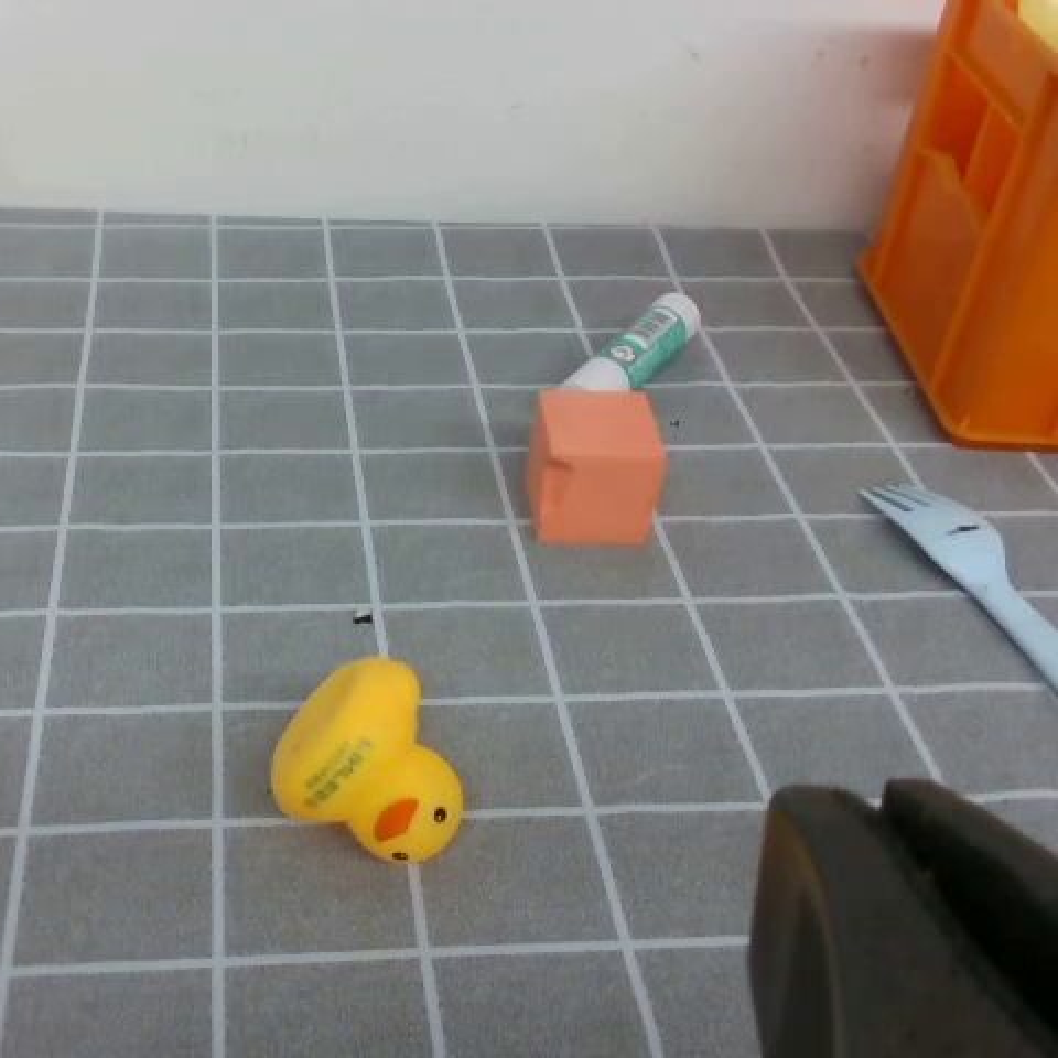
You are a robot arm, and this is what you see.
Input: To pick up the small orange cube, how wide is it across? In centimetres, please. Tell me briefly.
Output: My estimate is 4.4 centimeters.
Input: How much distance separates the camera from the small orange cube? In centimetres, please. Tell me briefly.
Output: Close to 42.4 centimeters.
